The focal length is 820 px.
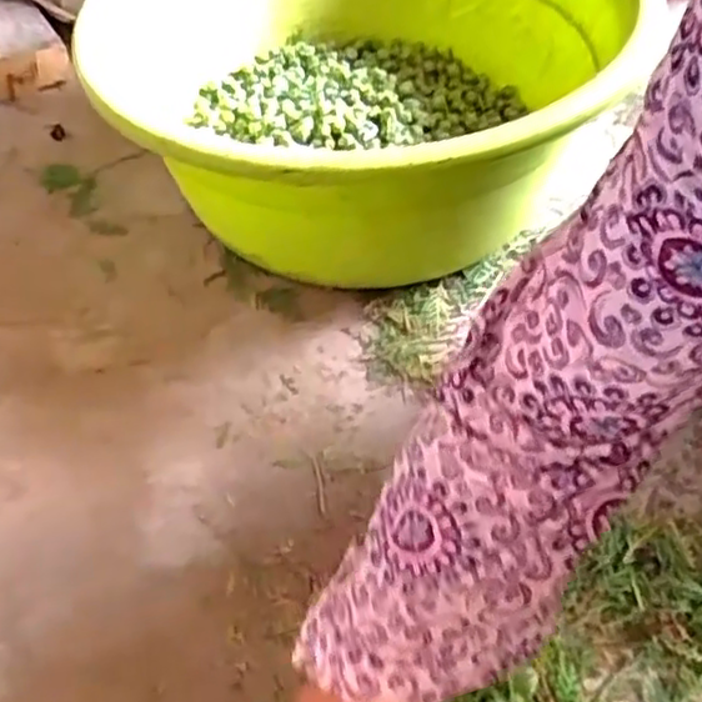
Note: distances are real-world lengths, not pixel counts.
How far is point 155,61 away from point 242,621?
553mm

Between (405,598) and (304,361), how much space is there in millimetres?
342

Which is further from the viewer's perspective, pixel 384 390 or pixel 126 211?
pixel 126 211

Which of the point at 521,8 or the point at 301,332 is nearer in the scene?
the point at 301,332

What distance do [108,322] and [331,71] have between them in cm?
33.0

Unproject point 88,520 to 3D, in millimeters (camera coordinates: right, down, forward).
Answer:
(-185, 119, 579)

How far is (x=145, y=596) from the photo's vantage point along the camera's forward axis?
0.54m

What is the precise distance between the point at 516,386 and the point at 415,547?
0.08 meters

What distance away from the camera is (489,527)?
12.87 inches

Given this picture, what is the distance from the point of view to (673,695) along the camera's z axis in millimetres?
494

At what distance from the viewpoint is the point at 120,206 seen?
0.79 meters

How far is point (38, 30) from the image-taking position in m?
0.91

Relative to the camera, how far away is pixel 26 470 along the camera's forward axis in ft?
1.98

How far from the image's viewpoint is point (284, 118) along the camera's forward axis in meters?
0.73

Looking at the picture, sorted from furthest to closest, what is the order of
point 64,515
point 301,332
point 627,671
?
point 301,332
point 64,515
point 627,671

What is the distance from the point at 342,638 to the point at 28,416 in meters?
0.39

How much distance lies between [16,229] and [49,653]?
1.393 feet

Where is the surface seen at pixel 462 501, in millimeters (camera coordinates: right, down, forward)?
(43, 58, 324)

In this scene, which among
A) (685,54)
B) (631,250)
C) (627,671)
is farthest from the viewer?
(627,671)

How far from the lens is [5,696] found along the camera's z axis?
0.51 m

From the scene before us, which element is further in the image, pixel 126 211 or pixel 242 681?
pixel 126 211

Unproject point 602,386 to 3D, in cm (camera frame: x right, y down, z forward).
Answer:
(8.6, 1.2, 28.4)

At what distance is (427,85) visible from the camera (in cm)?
80.4
